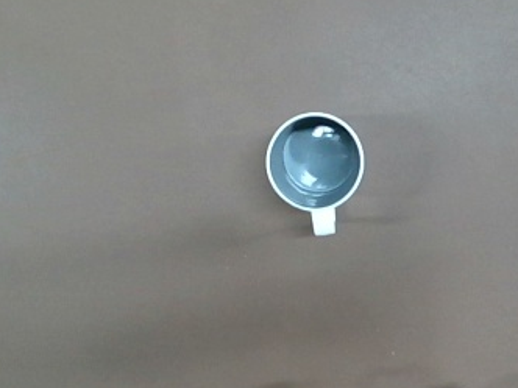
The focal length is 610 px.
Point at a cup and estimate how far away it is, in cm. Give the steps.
Pixel: (312, 153)
Edge pixels: (292, 205), (337, 119)
Size in pixels = sqrt((337 - 292)^2 + (205 - 119)^2) = 97 px
Actual size ≈ 9.1 cm
Distance from the camera = focal length * actual size / size in pixels = 610 * 9.1 / 97 = 57.2 cm
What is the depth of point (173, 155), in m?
0.599
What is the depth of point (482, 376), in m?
0.637
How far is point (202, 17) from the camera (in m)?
0.574
